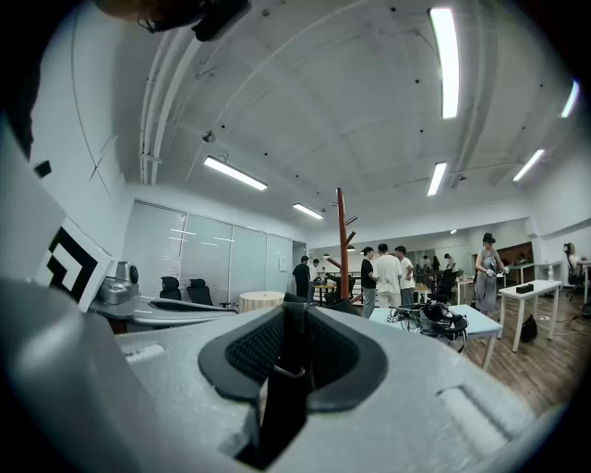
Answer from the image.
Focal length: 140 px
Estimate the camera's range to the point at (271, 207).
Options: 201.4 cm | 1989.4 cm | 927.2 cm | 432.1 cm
432.1 cm

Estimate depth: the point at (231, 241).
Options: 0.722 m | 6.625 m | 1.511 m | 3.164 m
3.164 m

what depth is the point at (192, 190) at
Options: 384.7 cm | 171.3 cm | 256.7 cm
256.7 cm

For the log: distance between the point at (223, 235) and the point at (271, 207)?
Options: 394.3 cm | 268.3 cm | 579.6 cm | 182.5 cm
182.5 cm

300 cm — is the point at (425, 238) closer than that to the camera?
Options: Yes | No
No

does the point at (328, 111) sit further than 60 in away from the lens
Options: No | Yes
Yes

